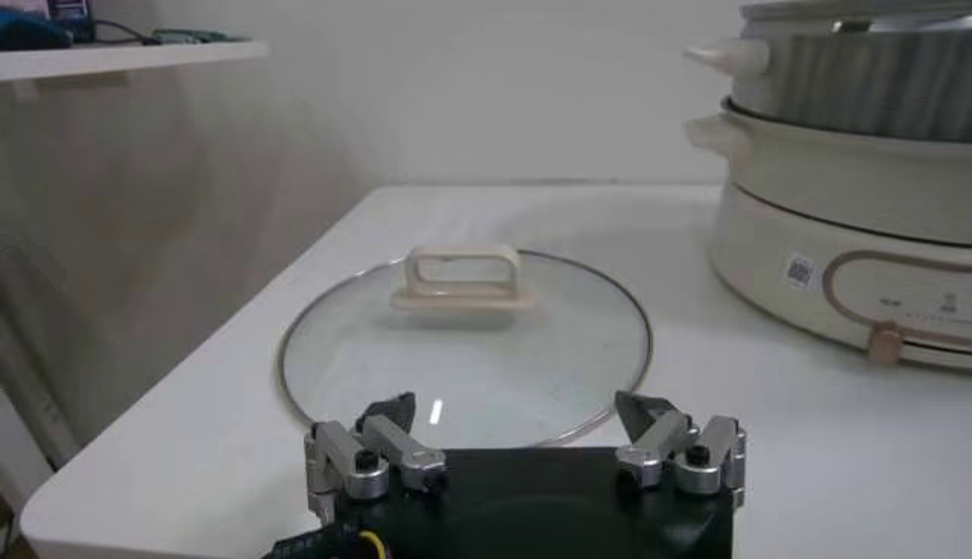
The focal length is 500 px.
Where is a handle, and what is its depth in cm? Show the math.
Position in the image: (737, 56)
Opposite edges: (690, 58), (770, 58)
Size in pixels = 770 - 690 = 80 px
Actual size ≈ 5.6 cm
Distance = focal length * actual size / size in pixels = 500 * 5.6 / 80 = 35.0 cm
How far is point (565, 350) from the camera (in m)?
0.37
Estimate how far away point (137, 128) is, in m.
0.78
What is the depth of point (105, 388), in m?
1.06
